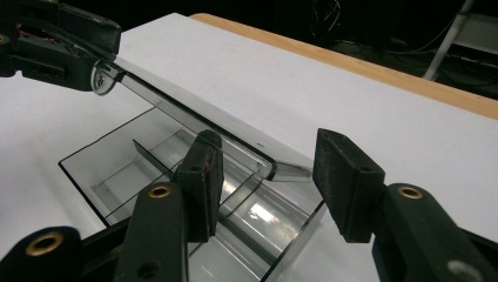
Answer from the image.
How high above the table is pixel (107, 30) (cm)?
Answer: 12.5 centimetres.
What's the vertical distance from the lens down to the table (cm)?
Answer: 19.6 centimetres.
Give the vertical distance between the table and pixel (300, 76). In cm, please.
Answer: 0.0 centimetres.
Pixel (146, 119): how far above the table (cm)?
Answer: 3.8 centimetres.
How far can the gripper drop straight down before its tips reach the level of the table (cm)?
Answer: 11.1 centimetres.
